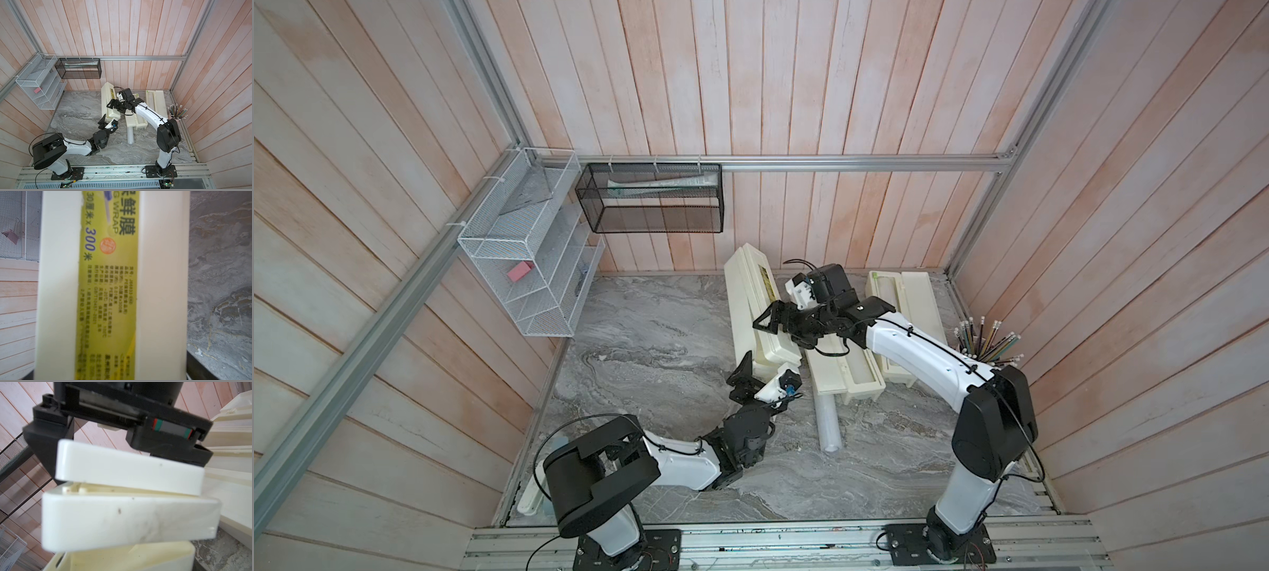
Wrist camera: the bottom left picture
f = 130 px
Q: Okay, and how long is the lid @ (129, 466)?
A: Approx. 2.6 inches.
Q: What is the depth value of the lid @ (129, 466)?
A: Approx. 2.1 inches.
